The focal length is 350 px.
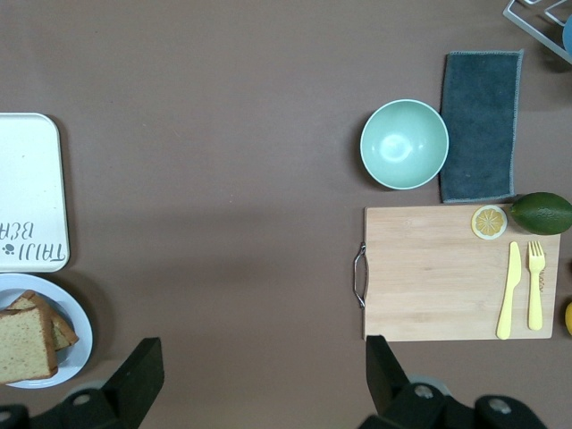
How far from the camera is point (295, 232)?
588mm

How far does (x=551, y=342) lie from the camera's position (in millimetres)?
608

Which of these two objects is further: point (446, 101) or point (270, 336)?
point (270, 336)

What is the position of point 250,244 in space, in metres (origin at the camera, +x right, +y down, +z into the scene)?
(-0.064, 0.049, 0.590)

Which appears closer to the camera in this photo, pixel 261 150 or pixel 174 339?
pixel 261 150

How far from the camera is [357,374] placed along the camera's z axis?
0.620 meters

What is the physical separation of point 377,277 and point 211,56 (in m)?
0.454

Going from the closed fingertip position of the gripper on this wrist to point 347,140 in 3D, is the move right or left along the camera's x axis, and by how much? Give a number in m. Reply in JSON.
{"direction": "right", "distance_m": 0.108}

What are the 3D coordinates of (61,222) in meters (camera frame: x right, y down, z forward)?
(-0.386, 0.012, 0.583)

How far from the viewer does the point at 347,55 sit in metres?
0.548

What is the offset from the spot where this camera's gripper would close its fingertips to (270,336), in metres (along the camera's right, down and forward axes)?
(-0.021, 0.154, 0.448)

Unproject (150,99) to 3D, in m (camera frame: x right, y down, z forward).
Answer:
(-0.223, -0.189, 0.559)

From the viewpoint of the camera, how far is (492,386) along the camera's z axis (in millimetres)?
619

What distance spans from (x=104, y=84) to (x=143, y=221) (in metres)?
0.230

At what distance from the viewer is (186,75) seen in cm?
55.3

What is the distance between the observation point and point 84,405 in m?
0.100

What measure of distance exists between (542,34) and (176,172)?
632 millimetres

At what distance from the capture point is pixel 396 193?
0.579 meters

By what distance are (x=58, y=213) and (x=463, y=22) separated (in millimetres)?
732

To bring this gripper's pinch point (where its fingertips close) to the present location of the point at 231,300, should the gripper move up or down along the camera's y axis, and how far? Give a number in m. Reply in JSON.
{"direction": "down", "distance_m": 0.088}

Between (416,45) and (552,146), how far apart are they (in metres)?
0.283

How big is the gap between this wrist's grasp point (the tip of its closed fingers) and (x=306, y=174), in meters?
0.432

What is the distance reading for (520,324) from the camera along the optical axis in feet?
1.961

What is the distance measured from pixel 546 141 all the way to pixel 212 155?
55.3cm

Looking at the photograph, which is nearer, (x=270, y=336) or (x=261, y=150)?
(x=261, y=150)
